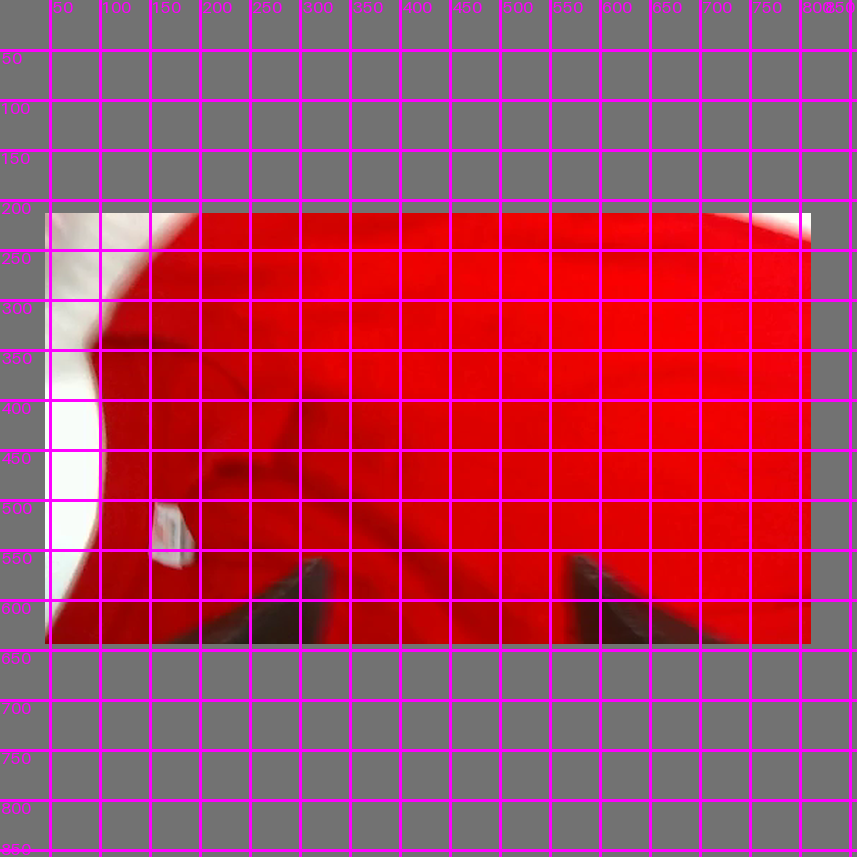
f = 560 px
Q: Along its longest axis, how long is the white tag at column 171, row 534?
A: 0.027 m
